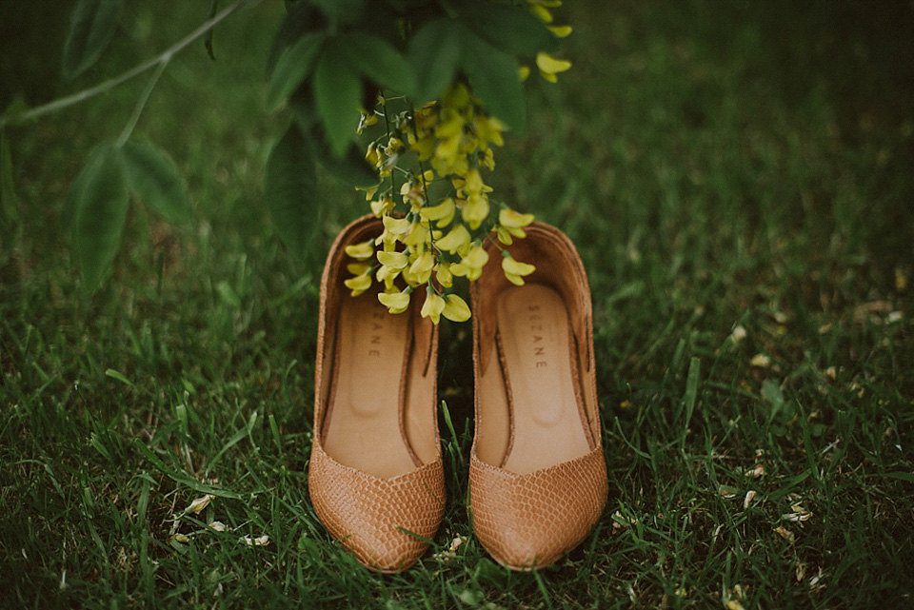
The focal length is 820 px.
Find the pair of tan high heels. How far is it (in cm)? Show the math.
Position in the image: (508, 413)
Opposite edges: (320, 519), (588, 316)
Span in pixels = sqrt((588 - 320)^2 + (519 - 316)^2) = 336 px
Physical span: about 22.0 cm
Depth = focal length * physical span / span in pixels = 820 * 22.0 / 336 = 53.7 cm
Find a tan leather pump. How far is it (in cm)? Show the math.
Position in the image: (374, 419)
Opposite edges: (357, 222), (388, 570)
Span in pixels = sqrt((388 - 357)^2 + (570 - 222)^2) = 349 px
Physical span: about 22.7 cm
Depth = focal length * physical span / span in pixels = 820 * 22.7 / 349 = 53.3 cm
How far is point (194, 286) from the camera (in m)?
0.688
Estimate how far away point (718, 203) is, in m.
0.769
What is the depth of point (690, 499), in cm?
51.2
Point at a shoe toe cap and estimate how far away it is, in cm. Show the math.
Position in the image: (378, 510)
Opposite edges: (308, 487), (436, 529)
Span in pixels = sqrt((436 - 308)^2 + (529 - 487)^2) = 135 px
Physical span: about 7.7 cm
Depth = focal length * physical span / span in pixels = 820 * 7.7 / 135 = 46.8 cm
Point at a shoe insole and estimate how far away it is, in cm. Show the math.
Position in the image: (540, 379)
Opposite edges: (528, 284), (547, 466)
Span in pixels = sqrt((547 - 528)^2 + (466 - 284)^2) = 183 px
Physical span: about 12.6 cm
Depth = focal length * physical span / span in pixels = 820 * 12.6 / 183 = 56.5 cm
